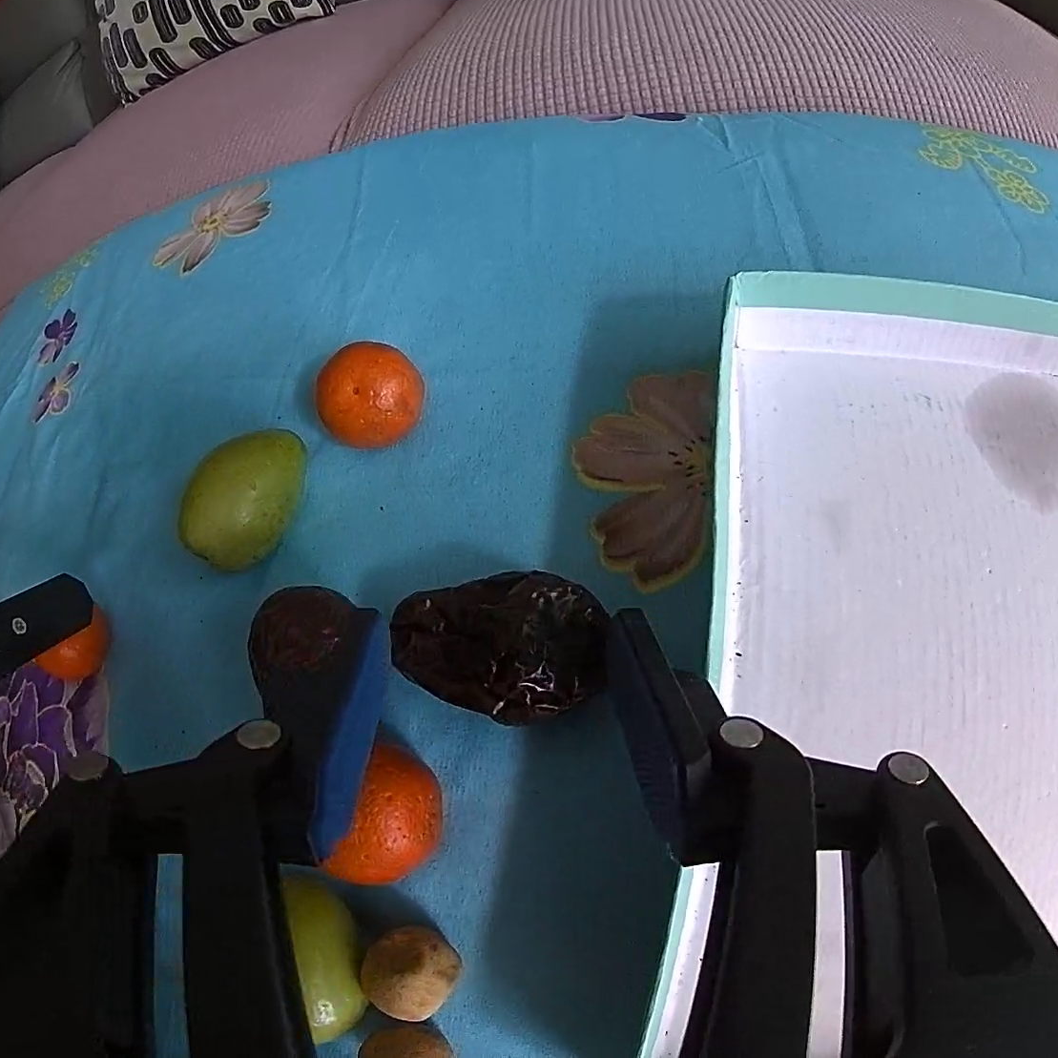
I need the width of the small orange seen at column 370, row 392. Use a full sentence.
For the small orange seen at column 370, row 392, the width is 1.4 inches.
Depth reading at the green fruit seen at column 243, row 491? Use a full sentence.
The green fruit seen at column 243, row 491 has a depth from the camera of 6.6 inches.
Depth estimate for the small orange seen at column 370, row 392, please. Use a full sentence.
The small orange seen at column 370, row 392 lies at roughly 7.0 inches from the camera.
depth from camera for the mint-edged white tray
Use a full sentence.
The mint-edged white tray sits 4.7 inches from the camera.
